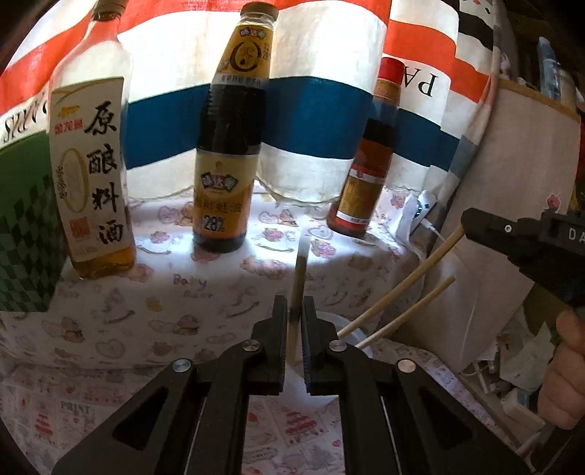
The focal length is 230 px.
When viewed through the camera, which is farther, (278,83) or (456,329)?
(456,329)

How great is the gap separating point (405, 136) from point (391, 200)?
0.130 metres

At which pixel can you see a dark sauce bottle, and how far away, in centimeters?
[230,146], 16.7 centimeters

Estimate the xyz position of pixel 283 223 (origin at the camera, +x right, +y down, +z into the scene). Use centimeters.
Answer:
(-0.9, -2.8, 29.8)

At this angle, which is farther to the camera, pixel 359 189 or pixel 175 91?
pixel 359 189

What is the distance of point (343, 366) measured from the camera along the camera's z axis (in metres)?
0.069

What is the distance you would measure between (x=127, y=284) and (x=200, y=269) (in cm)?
7.1

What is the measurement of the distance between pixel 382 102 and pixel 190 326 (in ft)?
1.121

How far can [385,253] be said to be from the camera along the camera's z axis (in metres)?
0.300

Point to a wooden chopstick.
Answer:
[299, 278]

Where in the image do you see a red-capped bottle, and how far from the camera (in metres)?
[369, 164], 0.258 metres

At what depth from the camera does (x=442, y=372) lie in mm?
290

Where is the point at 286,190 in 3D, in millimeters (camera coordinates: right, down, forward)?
(-4, -46, 191)

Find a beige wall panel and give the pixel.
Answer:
(512,205)

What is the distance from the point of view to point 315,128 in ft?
0.519

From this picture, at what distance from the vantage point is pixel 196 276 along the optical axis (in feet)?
0.609

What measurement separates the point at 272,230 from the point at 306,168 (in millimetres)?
114

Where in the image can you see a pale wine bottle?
[91,175]

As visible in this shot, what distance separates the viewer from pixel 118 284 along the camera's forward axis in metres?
0.151

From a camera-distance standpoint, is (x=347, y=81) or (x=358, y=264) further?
(x=358, y=264)

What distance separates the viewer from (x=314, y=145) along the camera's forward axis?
0.166m

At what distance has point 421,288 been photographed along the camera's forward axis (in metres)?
0.357

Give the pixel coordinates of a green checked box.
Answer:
[26,234]
